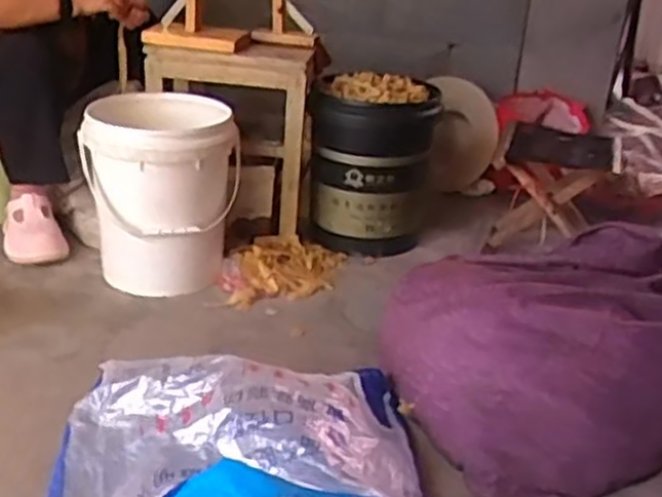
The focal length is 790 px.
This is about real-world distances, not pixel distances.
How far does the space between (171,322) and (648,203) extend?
134.4 centimetres

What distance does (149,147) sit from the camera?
4.651ft

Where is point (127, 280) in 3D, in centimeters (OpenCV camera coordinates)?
(-41.0, 6.5, 157.7)

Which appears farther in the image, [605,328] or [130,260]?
[130,260]

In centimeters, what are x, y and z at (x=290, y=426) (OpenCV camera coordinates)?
(-5.0, 22.2, 98.3)

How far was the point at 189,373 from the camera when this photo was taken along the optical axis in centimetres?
112.6

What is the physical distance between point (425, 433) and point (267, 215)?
0.775 metres

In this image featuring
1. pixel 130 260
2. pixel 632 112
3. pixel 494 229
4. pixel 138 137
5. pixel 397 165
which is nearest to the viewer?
pixel 138 137

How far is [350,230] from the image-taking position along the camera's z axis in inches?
71.25

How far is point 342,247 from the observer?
1.819 meters

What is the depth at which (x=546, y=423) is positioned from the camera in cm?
113.3

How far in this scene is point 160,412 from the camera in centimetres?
110.6

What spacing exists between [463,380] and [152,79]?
958 millimetres

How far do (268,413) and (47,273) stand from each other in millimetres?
834

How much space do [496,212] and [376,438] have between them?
3.377ft

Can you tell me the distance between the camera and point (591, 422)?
1.146 meters

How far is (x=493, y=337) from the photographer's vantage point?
117.6 cm

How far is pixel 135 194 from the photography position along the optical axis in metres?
1.463

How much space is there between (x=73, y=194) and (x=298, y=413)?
37.20 inches

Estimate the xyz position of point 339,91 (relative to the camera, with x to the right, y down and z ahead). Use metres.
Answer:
(0.018, -0.345, 1.738)

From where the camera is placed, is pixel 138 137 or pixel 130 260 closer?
pixel 138 137

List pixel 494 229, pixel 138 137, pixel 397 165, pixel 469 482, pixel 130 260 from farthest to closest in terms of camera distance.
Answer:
pixel 494 229 → pixel 397 165 → pixel 130 260 → pixel 138 137 → pixel 469 482
